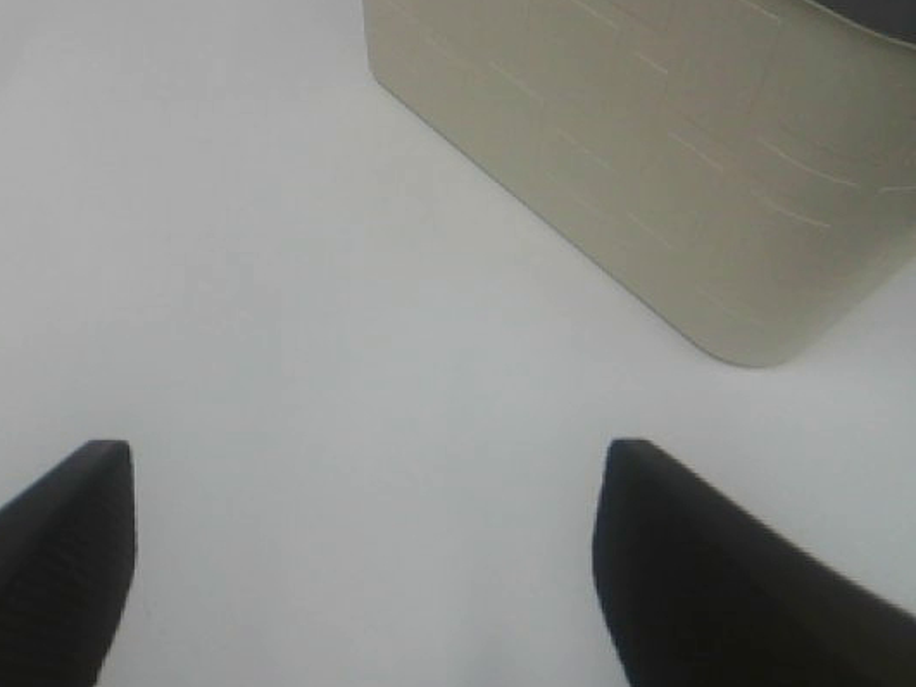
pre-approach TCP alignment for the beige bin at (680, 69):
right by 127mm and up by 28mm
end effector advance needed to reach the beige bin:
237mm
